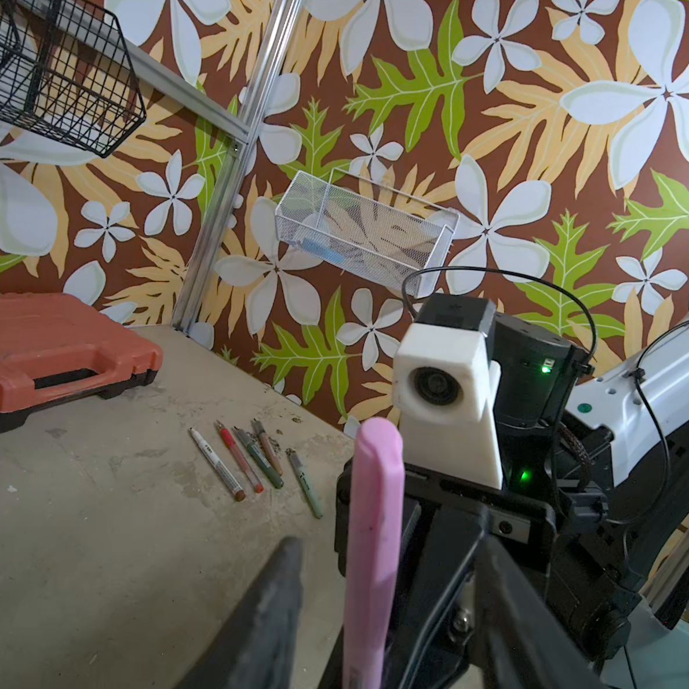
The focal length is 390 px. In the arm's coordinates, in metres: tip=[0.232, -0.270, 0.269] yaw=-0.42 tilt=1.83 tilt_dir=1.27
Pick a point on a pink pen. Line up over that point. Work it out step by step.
Pink pen: pixel (376, 465)
Going straight down, the gripper lands at: (388, 559)
Offset right in the image ≈ -0.013 m
Offset up in the image ≈ -0.003 m
Image right, in the arm's axes = (cos(yaw), sin(yaw)) = (cos(-0.42), sin(-0.42)) = (0.913, -0.408)
Image up, in the arm's axes = (-sin(yaw), cos(yaw)) = (0.408, 0.913)
Move = offset right * image right + offset up * image up = -0.013 * (0.913, -0.408) + (-0.003) * (0.408, 0.913) = (-0.013, 0.003) m
New position = tip + move = (0.232, -0.270) + (-0.013, 0.003) = (0.219, -0.267) m
Length of the move = sqrt((-0.013)^2 + 0.003^2) = 0.013 m
Already lined up (within 0.02 m)? 0.013 < 0.02, so yes
